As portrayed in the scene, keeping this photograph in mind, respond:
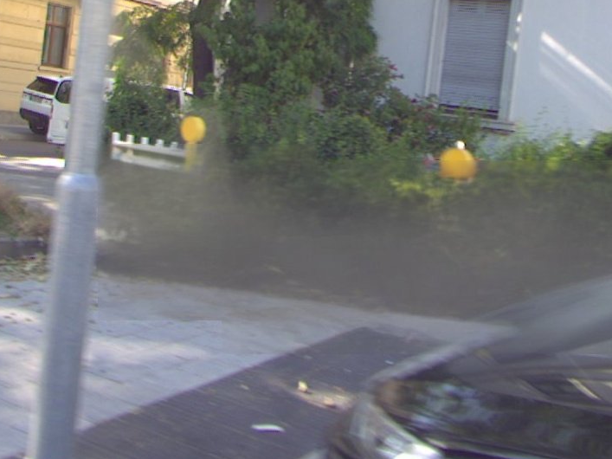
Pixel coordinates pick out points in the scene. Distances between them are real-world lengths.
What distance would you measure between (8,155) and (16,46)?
361 inches

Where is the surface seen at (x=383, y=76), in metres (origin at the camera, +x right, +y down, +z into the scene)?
(1.07, -2.03, 11.67)

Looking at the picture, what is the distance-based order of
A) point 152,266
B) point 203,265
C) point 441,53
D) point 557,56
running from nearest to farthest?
point 203,265
point 152,266
point 557,56
point 441,53

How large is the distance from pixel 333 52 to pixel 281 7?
1.11 m

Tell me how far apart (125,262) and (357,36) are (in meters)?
6.70

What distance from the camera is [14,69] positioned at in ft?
88.4

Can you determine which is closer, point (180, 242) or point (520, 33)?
point (180, 242)

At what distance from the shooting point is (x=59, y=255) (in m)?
7.33

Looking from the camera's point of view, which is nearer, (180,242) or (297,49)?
(180,242)

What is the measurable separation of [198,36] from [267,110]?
2.40 meters

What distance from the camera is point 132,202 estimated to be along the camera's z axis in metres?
7.55

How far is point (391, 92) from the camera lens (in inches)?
464

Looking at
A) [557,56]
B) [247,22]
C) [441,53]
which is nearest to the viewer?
[247,22]

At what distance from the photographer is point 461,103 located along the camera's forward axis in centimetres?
1343

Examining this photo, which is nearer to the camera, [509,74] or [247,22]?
[247,22]

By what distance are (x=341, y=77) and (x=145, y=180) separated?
5.58 meters

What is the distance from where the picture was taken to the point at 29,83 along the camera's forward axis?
2751 cm

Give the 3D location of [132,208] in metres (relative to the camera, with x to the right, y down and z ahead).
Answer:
(-1.53, -0.19, 7.55)

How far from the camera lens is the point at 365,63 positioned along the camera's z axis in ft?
45.6

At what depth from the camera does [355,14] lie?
502 inches

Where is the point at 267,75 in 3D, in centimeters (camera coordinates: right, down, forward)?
(-58, -219, 1251)

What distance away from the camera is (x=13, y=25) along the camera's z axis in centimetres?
2661

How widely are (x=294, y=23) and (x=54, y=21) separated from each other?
18881 mm
